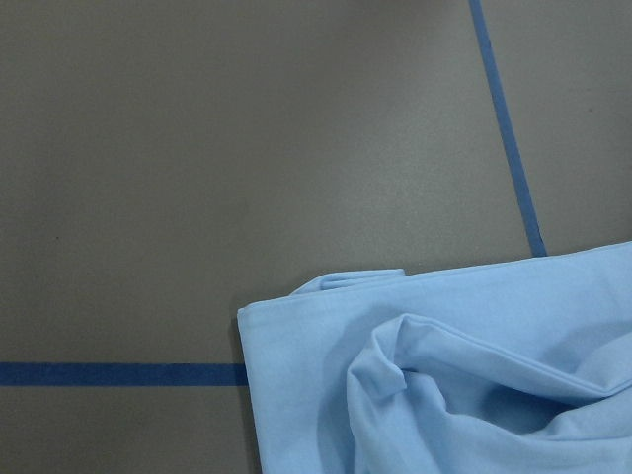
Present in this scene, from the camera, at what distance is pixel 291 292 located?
23.4cm

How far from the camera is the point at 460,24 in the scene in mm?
347

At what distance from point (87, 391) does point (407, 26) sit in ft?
1.013

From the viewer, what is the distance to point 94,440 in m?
0.193

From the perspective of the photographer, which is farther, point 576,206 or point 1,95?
point 576,206

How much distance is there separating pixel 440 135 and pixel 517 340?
0.135 meters

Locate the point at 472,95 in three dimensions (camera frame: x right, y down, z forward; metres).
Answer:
(0.108, -0.100, 0.318)

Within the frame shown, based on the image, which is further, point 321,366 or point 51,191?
point 51,191

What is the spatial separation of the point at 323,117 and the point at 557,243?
163mm

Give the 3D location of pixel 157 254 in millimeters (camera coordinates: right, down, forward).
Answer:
(-80, 7, 231)

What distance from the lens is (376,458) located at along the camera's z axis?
196 millimetres

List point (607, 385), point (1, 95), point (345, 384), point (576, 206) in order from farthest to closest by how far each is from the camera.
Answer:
point (576, 206), point (1, 95), point (607, 385), point (345, 384)

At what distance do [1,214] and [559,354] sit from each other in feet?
0.963

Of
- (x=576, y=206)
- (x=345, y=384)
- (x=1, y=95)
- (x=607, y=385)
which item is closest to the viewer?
(x=345, y=384)

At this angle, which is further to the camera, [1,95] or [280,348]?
[1,95]

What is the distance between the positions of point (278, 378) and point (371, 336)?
0.047 meters

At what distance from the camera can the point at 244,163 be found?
26.2 cm

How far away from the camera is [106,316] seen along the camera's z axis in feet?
0.703

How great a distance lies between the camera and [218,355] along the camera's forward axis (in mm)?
216

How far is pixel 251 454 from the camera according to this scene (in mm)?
202

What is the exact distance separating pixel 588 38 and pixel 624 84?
4.9cm

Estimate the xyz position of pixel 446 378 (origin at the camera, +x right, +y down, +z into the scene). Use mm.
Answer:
(63, 67, 222)

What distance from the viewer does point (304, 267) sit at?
9.50 inches
